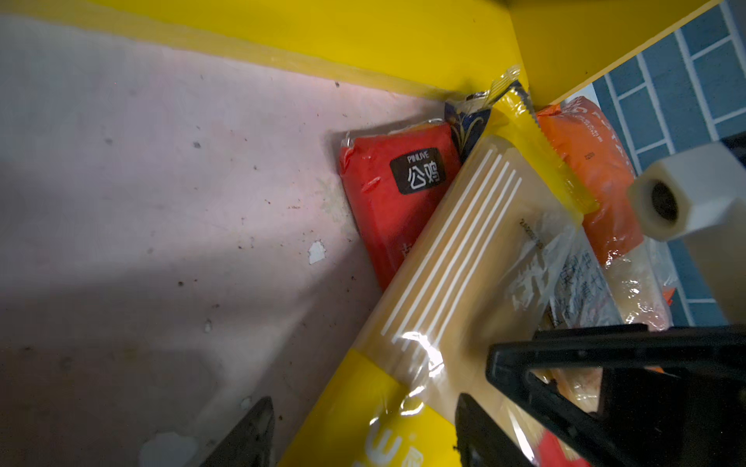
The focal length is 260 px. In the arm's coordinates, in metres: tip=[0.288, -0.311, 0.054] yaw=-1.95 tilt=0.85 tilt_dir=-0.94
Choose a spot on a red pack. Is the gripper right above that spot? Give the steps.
Red pack: at (397, 169)
Going straight down, the gripper lands at: (351, 401)
Gap right in the image ≈ 0.031 m
Gap up in the image ≈ 0.103 m
Image right, in the arm's axes = (cos(yaw), sin(yaw)) = (cos(-1.95), sin(-1.95)) = (-0.370, -0.929)
Image up, in the arm's axes = (-sin(yaw), cos(yaw)) = (0.929, -0.370)
Move = gap right × image right + gap up × image up = 0.031 × (-0.370, -0.929) + 0.103 × (0.929, -0.370) = (0.084, -0.067) m
New position = tip + move = (0.288, -0.311) + (0.084, -0.067) = (0.372, -0.378) m
Distance to move = √(0.084² + (-0.067)²) = 0.107 m
Lined up (within 0.02 m)? 0.107 ≥ 0.02, so no
